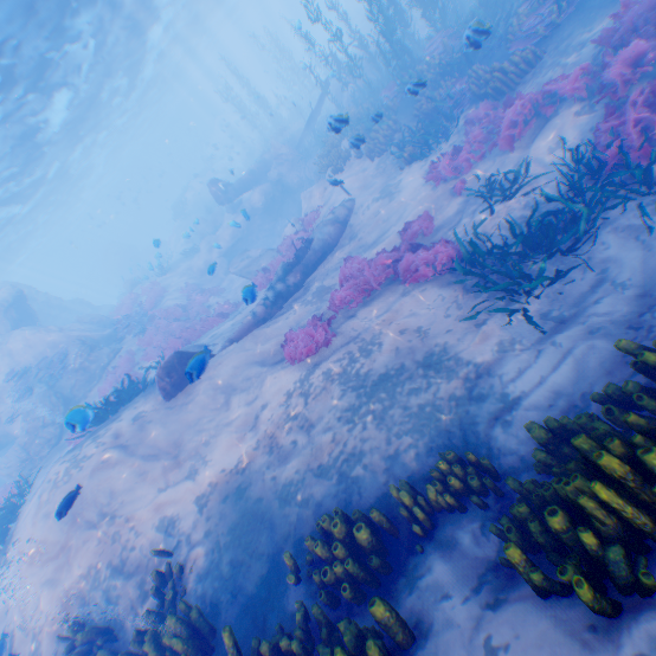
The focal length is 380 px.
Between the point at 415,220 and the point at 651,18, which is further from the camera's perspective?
the point at 415,220

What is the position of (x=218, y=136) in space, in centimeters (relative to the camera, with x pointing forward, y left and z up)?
(5752, 1720, 2998)

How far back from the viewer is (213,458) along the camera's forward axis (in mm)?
8477

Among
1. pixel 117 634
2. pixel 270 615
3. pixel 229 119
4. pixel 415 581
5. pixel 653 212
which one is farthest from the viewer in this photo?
pixel 229 119

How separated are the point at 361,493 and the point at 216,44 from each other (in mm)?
70006

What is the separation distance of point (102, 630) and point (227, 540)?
293 cm

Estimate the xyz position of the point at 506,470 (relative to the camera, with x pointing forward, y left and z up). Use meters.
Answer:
(5.23, -2.36, -1.89)

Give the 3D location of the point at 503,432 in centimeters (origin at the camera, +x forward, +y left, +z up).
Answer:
(569, -254, -151)

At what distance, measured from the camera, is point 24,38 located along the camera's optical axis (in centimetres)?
1407

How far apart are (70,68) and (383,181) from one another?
1870cm

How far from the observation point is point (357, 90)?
2266cm

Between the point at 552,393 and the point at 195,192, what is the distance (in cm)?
4246

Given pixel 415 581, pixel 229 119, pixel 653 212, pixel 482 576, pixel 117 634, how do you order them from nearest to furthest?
pixel 482 576 → pixel 415 581 → pixel 653 212 → pixel 117 634 → pixel 229 119

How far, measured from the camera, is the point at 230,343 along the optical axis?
11.7 metres

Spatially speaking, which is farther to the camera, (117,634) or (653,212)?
(117,634)

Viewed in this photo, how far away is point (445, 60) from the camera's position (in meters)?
14.4

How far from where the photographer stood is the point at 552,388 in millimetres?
5745

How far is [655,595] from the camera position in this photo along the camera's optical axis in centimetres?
277

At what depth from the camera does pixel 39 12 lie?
13.7m

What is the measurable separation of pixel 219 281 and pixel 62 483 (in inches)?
720

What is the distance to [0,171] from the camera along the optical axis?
21.7 metres

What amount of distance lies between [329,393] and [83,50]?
23718 millimetres

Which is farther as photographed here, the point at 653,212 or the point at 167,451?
the point at 167,451
